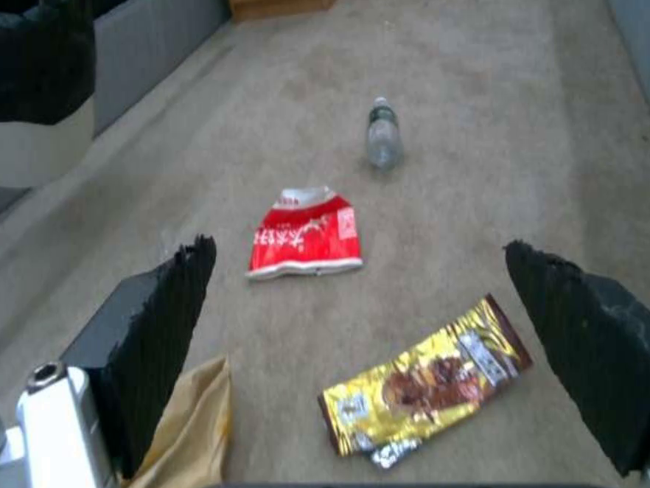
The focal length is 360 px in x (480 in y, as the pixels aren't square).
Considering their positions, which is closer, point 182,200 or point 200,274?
point 200,274

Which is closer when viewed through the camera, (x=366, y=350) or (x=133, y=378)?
(x=133, y=378)

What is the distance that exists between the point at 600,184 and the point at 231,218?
0.571m

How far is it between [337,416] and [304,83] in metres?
0.725

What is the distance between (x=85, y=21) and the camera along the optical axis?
19.93 inches

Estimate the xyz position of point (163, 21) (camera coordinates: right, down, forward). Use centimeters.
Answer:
(-52.4, -54.4, 118.5)

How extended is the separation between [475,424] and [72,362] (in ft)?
1.144

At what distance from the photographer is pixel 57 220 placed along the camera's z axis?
75.5cm

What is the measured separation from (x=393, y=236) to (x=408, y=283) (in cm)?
7.5

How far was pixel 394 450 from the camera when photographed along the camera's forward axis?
333 millimetres

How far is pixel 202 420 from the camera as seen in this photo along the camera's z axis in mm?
336

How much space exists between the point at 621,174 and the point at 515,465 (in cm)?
38.3

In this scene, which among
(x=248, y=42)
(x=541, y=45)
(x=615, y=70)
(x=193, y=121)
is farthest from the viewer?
(x=248, y=42)

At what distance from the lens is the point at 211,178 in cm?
73.4

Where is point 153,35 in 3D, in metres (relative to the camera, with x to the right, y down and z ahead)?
(-0.539, -0.492, 1.146)

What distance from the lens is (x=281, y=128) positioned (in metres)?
0.801

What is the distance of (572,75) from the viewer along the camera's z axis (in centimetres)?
68.2

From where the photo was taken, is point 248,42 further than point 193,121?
Yes

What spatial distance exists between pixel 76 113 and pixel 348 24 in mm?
840

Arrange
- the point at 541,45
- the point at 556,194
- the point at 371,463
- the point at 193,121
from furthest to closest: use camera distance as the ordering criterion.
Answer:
the point at 193,121 → the point at 541,45 → the point at 556,194 → the point at 371,463

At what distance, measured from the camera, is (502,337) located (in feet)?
1.177

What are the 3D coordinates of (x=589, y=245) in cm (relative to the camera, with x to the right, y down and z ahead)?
(32.8, 0.1, 43.5)

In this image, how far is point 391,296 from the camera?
453 millimetres
